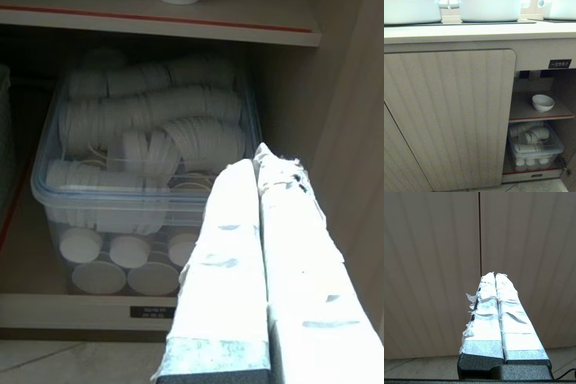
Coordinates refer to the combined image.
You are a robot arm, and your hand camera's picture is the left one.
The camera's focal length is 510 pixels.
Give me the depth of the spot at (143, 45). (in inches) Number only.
36.3
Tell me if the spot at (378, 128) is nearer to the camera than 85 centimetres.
Yes.
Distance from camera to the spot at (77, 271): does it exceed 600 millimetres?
Yes.
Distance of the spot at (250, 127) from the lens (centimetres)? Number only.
74.9
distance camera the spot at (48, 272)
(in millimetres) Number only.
810
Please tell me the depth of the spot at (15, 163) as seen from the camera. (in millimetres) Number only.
934
